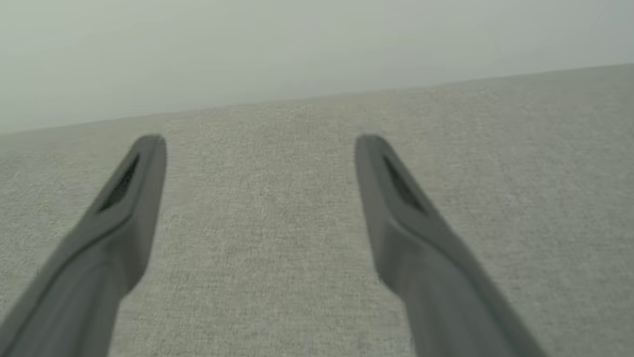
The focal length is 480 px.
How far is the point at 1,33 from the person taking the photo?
639 millimetres

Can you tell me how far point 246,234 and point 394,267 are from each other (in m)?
0.223

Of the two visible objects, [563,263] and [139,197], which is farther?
[563,263]

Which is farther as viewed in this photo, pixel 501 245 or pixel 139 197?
pixel 501 245

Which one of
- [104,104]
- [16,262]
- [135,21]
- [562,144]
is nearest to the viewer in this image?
[16,262]

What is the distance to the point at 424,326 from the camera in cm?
8.0

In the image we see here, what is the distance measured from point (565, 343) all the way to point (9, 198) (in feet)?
1.326

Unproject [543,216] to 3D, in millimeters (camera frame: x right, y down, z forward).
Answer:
(128, 21, 293)

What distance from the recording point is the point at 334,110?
445 millimetres

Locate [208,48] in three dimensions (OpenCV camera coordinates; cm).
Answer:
(-15.1, -18.1, 63.6)

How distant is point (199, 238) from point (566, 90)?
32.8 centimetres

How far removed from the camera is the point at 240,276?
0.912 ft

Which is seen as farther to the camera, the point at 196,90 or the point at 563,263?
the point at 196,90

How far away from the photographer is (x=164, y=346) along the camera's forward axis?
247mm

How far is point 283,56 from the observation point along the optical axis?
0.639m

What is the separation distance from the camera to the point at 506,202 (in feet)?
1.001

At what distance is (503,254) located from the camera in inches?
10.73

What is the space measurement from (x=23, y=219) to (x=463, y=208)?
0.320 metres

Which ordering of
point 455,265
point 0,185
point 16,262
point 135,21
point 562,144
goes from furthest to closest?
point 135,21 > point 0,185 > point 562,144 > point 16,262 > point 455,265

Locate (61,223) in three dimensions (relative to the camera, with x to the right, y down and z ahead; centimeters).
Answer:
(-19.1, 3.4, 34.1)

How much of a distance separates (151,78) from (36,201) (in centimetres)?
33.8

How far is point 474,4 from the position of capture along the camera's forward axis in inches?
23.22

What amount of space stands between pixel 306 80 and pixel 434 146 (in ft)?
1.077
